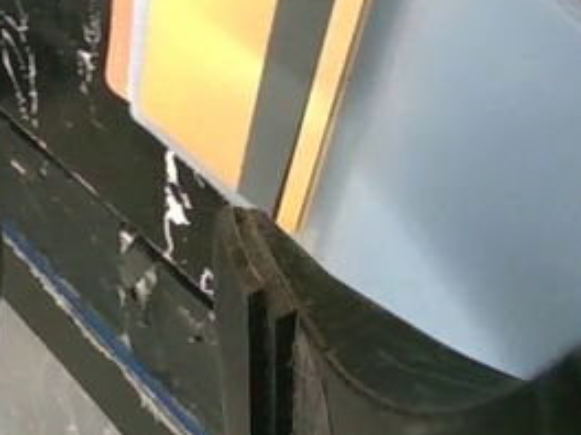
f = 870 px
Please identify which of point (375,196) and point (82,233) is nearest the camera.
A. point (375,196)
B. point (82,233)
A

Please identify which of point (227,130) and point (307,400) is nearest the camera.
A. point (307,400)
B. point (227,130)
A

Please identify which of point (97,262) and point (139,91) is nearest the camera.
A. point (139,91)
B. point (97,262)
A

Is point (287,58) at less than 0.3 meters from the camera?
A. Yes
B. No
A

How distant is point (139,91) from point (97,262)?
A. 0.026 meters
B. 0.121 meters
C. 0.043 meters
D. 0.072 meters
B

